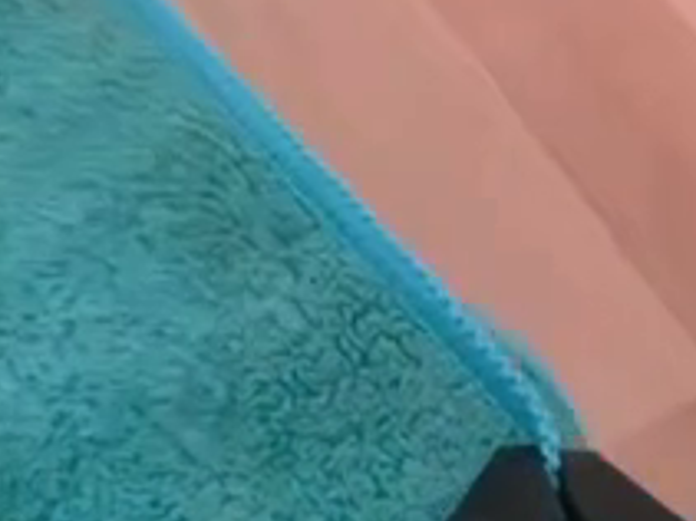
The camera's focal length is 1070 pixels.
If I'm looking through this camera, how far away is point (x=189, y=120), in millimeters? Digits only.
213
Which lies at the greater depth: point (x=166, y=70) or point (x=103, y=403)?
point (x=166, y=70)
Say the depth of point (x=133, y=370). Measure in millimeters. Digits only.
185
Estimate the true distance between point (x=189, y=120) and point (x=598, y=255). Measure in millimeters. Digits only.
83
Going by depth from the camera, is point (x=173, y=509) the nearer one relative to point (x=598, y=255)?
yes
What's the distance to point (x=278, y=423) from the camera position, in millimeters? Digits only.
179
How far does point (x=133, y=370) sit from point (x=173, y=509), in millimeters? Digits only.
25
